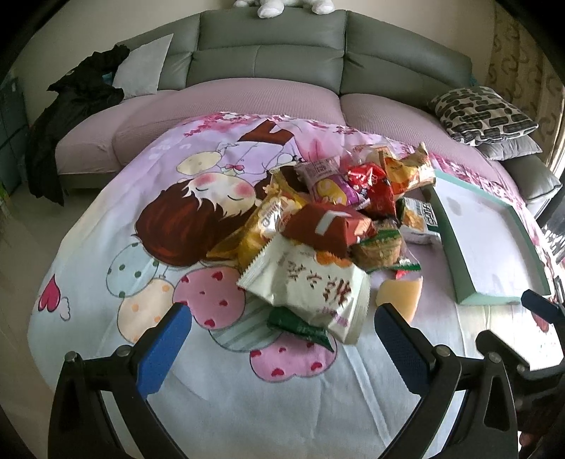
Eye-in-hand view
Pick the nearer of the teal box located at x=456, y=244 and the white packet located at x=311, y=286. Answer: white packet
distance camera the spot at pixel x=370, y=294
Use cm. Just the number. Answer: 18.3
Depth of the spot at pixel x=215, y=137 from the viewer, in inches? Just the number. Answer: 13.1
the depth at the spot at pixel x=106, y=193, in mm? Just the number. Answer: 236
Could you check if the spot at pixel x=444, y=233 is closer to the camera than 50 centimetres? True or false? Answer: True
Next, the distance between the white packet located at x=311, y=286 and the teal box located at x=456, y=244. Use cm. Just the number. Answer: 19.0
